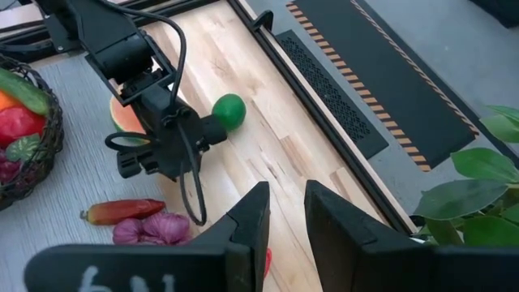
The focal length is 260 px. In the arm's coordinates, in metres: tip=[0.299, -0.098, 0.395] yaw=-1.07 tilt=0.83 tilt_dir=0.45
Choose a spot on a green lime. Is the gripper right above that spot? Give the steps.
Green lime: at (229, 111)
Spot straight below the gripper: (254, 258)
Error right in the picture ≈ -0.057 m
Error up in the picture ≈ 0.264 m
Picture right, in the arm's axes = (cos(yaw), sin(yaw)) = (cos(-1.07), sin(-1.07)) = (0.480, -0.877)
Picture up, in the arm's axes = (-sin(yaw), cos(yaw)) = (0.877, 0.480)
Move = error right × picture right + error up × picture up = -0.057 × (0.480, -0.877) + 0.264 × (0.877, 0.480) = (0.204, 0.177) m
New position = tip + move = (0.299, -0.098) + (0.204, 0.177) = (0.503, 0.079) m
Length of the move = √(0.204² + 0.177²) = 0.270 m
Lined up (within 0.02 m)? 0.270 ≥ 0.02, so no
